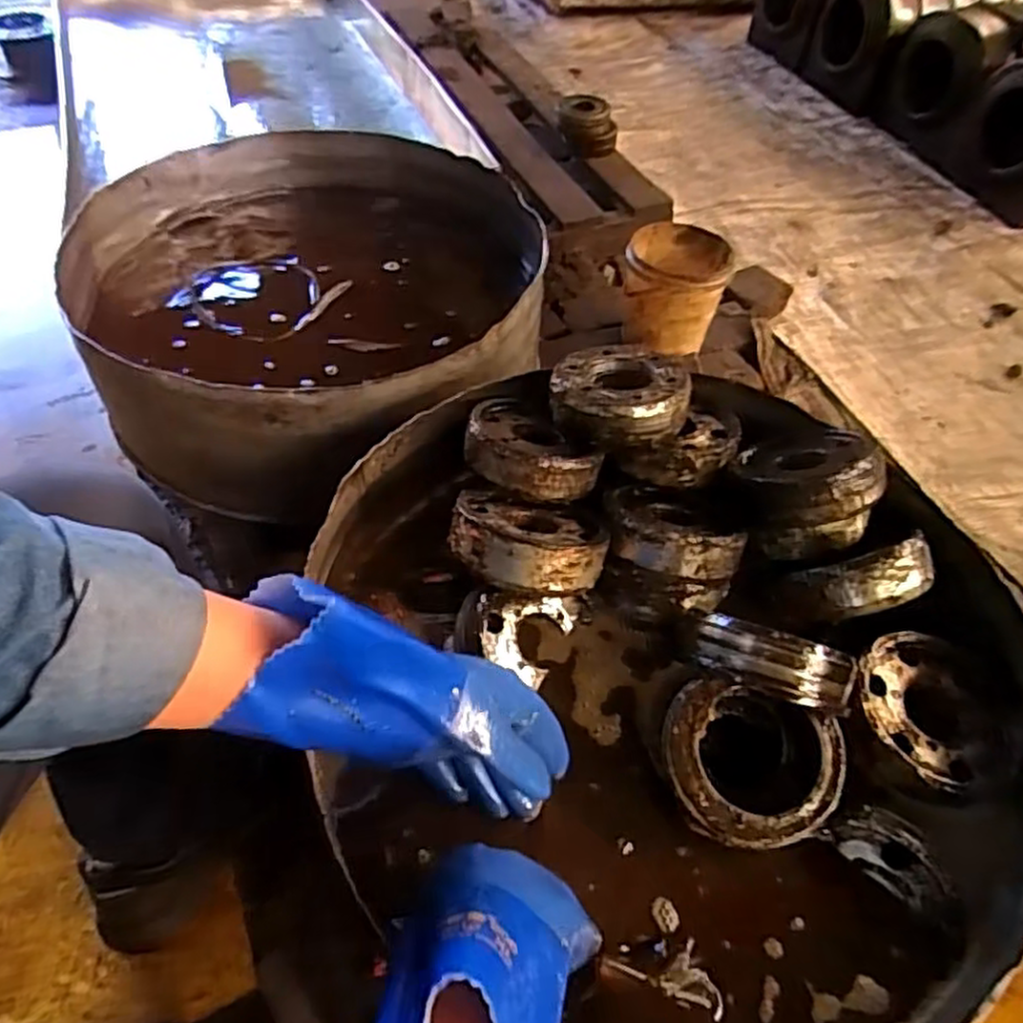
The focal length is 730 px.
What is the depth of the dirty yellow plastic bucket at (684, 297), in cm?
111.6
